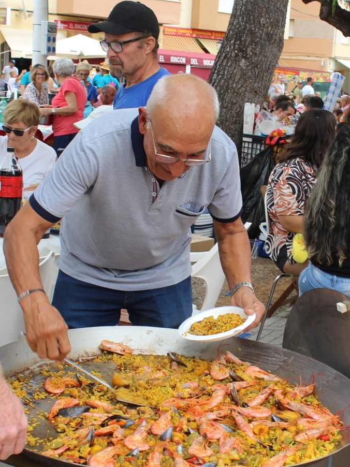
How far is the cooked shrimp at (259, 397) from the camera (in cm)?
230.5
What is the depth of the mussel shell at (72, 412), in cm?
214.1
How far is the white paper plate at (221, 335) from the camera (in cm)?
255.7
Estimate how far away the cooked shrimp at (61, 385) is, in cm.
234.0
